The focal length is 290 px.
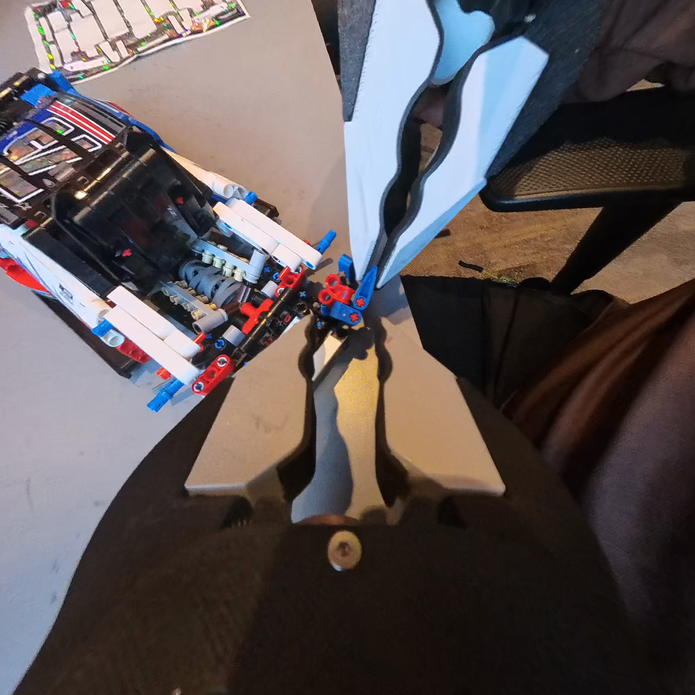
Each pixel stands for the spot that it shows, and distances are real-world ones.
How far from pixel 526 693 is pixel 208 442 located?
7.1cm

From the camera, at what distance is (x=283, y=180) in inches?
8.73

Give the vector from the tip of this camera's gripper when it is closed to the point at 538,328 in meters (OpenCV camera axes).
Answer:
(0.165, -0.002, 0.100)

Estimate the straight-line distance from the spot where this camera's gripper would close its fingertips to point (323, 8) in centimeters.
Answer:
93.7

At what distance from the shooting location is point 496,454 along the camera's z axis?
0.071 metres

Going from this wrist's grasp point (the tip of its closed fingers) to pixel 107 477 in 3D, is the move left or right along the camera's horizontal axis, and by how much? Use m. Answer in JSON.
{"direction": "left", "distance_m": 0.131}

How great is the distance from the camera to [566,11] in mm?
98

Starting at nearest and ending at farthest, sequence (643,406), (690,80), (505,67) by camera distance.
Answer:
(505,67) → (643,406) → (690,80)

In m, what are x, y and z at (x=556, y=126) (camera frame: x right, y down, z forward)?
(0.153, -0.161, 0.212)

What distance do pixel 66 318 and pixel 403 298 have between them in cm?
20.9

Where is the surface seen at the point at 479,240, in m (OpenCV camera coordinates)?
(0.449, -0.364, 0.993)

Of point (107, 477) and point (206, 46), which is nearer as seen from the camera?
point (107, 477)

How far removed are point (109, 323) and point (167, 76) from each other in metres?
0.278

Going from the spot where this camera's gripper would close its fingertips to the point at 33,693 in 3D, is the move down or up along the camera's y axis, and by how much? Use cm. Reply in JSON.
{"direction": "down", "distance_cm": 6.1}

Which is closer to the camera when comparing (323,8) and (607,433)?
(607,433)

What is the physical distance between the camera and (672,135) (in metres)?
0.203

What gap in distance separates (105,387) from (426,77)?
0.737 ft

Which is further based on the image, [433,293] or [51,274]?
[433,293]

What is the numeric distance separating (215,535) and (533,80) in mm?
168

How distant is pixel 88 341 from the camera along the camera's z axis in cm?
17.3

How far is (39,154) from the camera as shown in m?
0.141

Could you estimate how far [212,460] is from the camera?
0.069 meters

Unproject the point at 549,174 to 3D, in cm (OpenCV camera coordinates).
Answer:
(14.2, -12.2, 20.6)

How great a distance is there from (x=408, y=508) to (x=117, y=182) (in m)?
0.141

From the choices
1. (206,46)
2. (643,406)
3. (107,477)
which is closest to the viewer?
(643,406)

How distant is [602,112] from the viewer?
21.2 cm

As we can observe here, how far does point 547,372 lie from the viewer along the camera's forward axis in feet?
0.687
